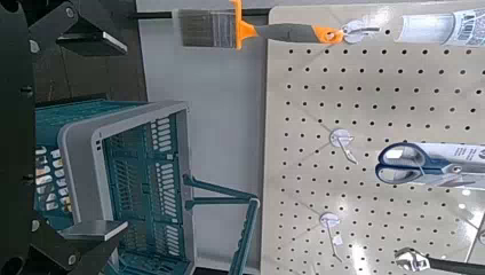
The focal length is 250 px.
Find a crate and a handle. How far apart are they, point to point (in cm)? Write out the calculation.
Crate: pixel (124, 146), depth: about 40.7 cm
Handle: pixel (288, 32), depth: about 33.1 cm
Offset across the image: about 29.9 cm
Depth offset = 40.7 - 33.1 = 7.6 cm
Distance = sqrt(offset across the image^2 + depth offset^2) = sqrt(29.9^2 + 7.6^2) = 30.9 cm
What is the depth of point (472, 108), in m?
0.389
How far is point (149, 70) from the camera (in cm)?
51.1
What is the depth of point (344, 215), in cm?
48.9
